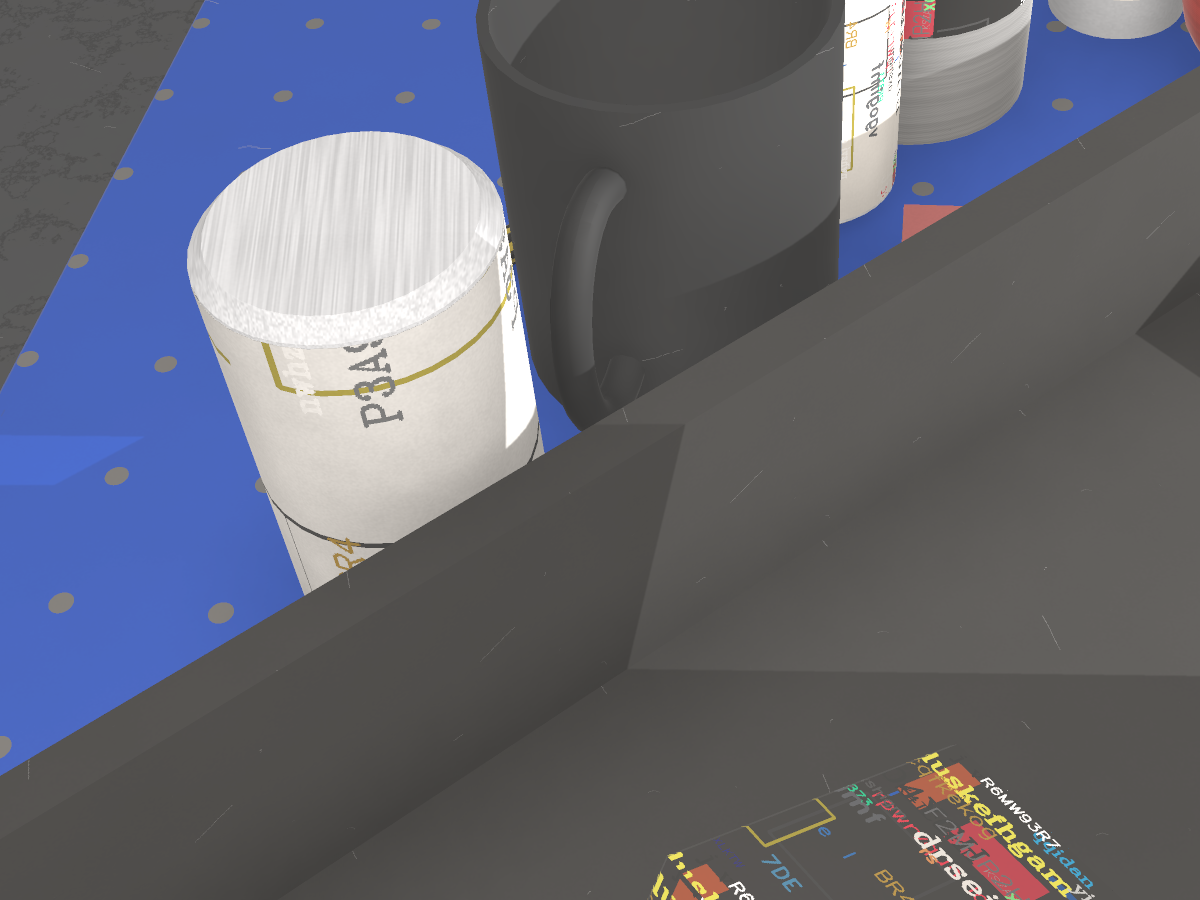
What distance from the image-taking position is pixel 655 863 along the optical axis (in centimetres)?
36.5

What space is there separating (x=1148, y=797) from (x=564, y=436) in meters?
0.18

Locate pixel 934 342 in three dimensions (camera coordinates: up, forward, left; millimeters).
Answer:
(26, 398, -81)

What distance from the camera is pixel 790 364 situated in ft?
1.20

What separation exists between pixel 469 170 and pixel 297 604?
0.10m

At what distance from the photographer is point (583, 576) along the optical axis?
36.5 centimetres

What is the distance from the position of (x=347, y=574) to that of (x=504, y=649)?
46 millimetres

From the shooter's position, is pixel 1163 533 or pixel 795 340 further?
pixel 1163 533

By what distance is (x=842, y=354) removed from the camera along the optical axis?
1.234 feet

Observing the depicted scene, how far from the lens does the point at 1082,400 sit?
44.6 centimetres

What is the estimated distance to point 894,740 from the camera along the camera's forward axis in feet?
1.25

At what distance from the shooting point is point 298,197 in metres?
0.34

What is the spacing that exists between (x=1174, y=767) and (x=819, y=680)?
0.08 meters

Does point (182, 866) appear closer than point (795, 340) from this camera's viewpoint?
Yes

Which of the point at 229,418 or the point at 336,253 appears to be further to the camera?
the point at 229,418

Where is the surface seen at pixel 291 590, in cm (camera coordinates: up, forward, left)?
(-3.7, 43.0, 8.1)

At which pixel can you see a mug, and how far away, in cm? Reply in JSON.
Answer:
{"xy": [662, 177], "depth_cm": 38.4}

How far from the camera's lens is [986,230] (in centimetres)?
38.8
